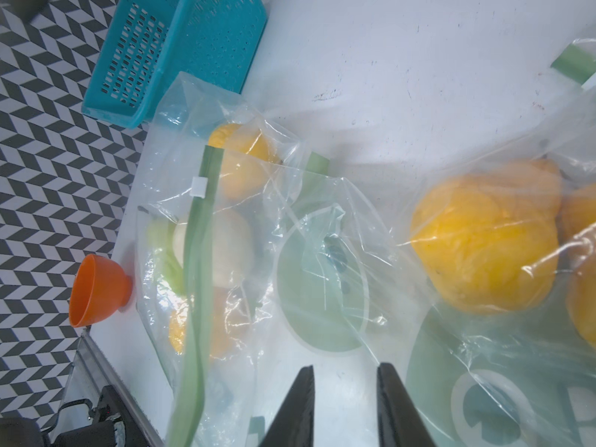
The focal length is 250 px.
Query: depth from camera for point (146, 37)
Give it in inches.
Result: 19.8 inches, roughly.
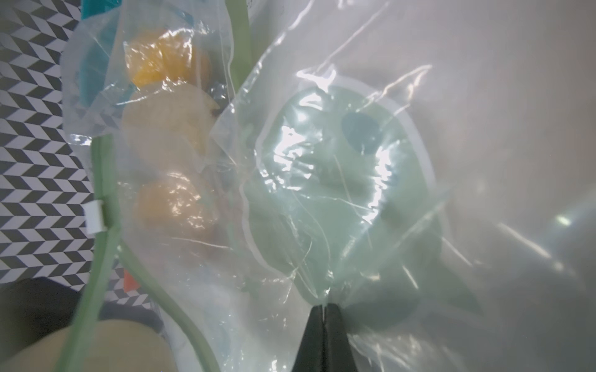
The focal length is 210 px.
Query: depth from camera for point (136, 48)
Give it in inches.
Result: 6.2 inches, roughly.
